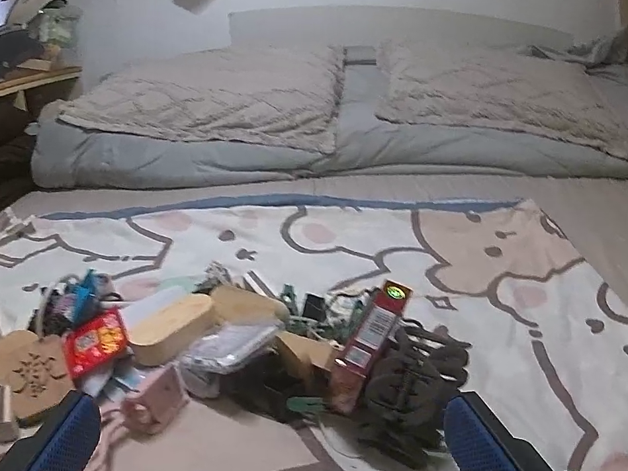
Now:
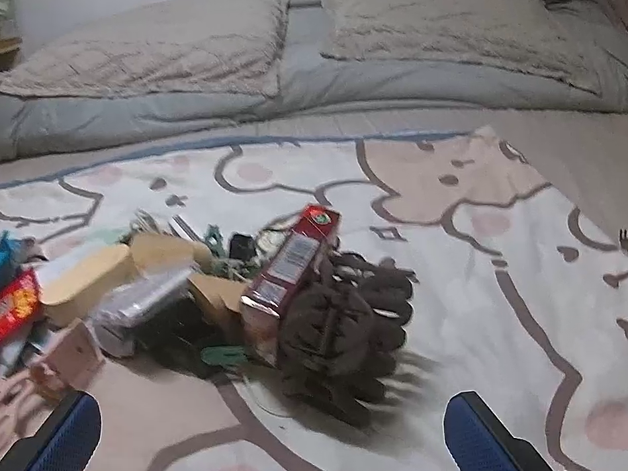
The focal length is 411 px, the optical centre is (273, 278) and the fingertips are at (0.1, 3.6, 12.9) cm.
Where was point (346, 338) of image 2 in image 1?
[418, 397]
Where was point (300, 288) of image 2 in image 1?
[382, 354]
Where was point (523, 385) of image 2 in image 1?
[549, 438]
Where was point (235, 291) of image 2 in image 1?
[321, 351]
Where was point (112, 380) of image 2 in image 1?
[196, 417]
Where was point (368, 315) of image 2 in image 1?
[437, 380]
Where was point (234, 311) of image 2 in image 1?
[320, 368]
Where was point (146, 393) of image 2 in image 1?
[231, 432]
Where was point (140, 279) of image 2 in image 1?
[225, 330]
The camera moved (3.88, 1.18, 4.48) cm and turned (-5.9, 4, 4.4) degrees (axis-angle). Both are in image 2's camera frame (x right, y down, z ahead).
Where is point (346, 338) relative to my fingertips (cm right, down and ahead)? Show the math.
Match in image 1: (418, 397)
Lens distortion: too large to triangulate
Estimated depth ≈ 18.9 cm
Right of the camera = (x - centre x) * depth / focal length = (346 - 273) * 18.9 / 411 = 3.4 cm
Down from the camera = (y - centre y) * depth / focal length = (338 - 278) * 18.9 / 411 = 2.8 cm
From the fingertips = (right, down, depth) - fingertips = (3.4, 2.8, 18.9) - (0.1, 3.6, 12.9) = (3.3, -0.8, 6.0) cm
Would closing now pinch that exact spot? no
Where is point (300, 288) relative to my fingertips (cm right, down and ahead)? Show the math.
Match in image 1: (382, 354)
Lens distortion: too large to triangulate
Estimated depth ≈ 21.4 cm
Right of the camera = (x - centre x) * depth / focal length = (300 - 273) * 21.4 / 411 = 1.4 cm
Down from the camera = (y - centre y) * depth / focal length = (288 - 278) * 21.4 / 411 = 0.5 cm
From the fingertips = (right, down, depth) - fingertips = (1.4, 0.5, 21.4) - (0.1, 3.6, 12.9) = (1.3, -3.1, 8.5) cm
Would closing now pinch that exact spot? no
